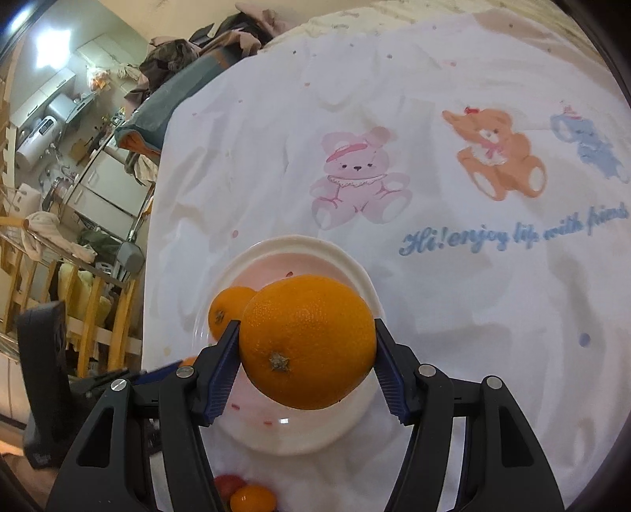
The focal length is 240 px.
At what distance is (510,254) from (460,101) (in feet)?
0.68

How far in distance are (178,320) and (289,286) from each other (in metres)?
0.24

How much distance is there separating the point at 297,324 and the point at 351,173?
0.21m

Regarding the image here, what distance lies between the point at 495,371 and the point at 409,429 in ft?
0.24

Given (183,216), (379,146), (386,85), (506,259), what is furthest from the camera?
(183,216)

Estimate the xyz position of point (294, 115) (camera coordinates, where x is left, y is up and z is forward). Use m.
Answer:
(0.019, 0.230, 0.334)

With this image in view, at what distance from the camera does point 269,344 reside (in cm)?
8.5

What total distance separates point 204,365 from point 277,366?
0.089 ft

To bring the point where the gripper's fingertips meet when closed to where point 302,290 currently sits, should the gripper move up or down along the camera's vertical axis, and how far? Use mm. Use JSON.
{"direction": "up", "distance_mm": 25}

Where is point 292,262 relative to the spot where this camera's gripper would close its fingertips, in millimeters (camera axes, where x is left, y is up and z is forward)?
(14, 37, 103)

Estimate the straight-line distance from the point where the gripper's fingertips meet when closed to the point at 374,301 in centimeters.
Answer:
6.6

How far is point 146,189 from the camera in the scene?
84.31 inches

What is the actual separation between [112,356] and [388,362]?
1642 mm

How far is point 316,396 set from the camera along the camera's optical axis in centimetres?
8.4

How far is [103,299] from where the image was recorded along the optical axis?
131.3 centimetres

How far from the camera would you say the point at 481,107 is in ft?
0.62

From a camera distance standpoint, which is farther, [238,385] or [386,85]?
[386,85]

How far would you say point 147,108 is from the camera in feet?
1.10

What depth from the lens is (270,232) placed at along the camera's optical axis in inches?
10.46

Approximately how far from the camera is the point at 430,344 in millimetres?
150

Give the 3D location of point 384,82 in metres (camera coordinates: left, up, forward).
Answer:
(-0.120, 0.277, 0.284)

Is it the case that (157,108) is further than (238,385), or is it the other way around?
(157,108)

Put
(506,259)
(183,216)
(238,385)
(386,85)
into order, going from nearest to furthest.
(506,259) → (238,385) → (386,85) → (183,216)

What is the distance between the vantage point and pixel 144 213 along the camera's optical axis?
1.99 metres

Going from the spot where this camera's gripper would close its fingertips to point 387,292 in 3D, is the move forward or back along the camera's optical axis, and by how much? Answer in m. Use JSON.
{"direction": "forward", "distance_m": 0.055}

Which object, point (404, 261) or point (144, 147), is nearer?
point (404, 261)

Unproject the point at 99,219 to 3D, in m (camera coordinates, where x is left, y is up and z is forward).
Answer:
(1.933, 0.400, 1.646)
